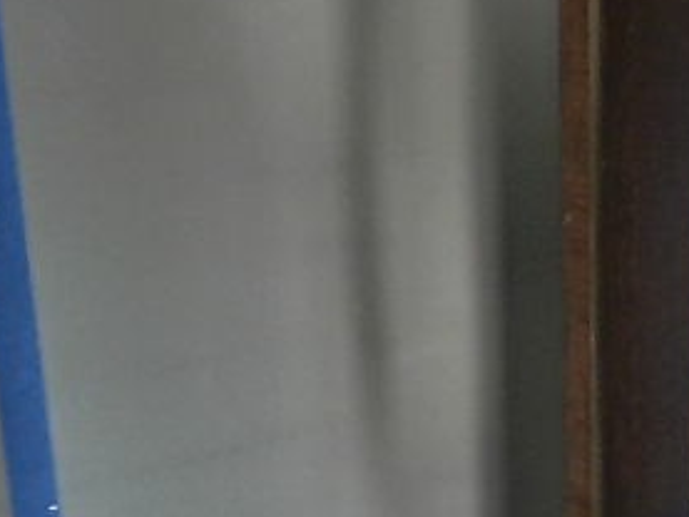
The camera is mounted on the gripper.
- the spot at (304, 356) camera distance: 10.6 inches.
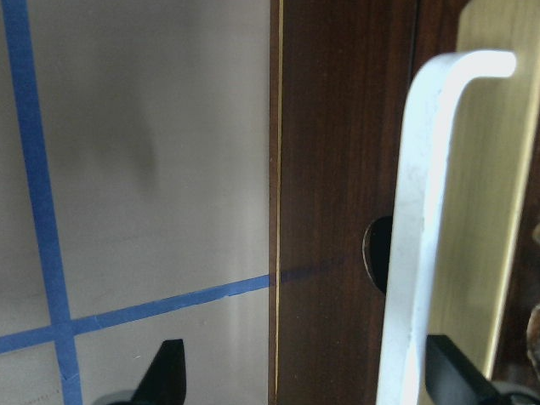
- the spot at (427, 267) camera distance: 4.9 inches.
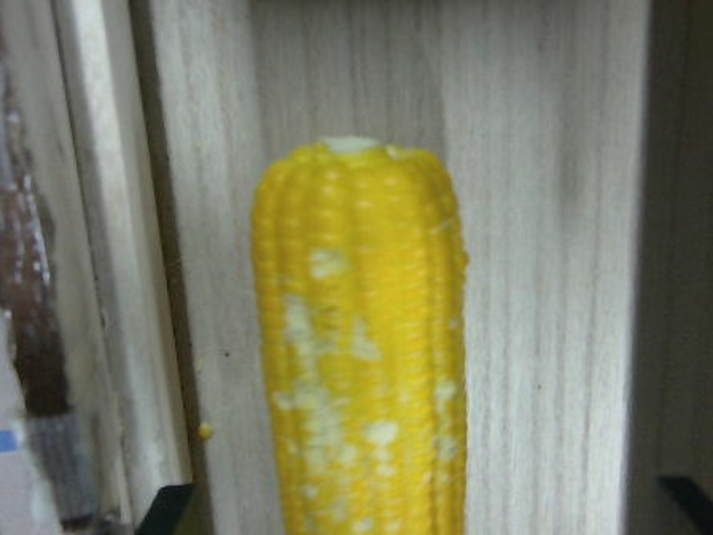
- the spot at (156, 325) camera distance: 7.1 inches.
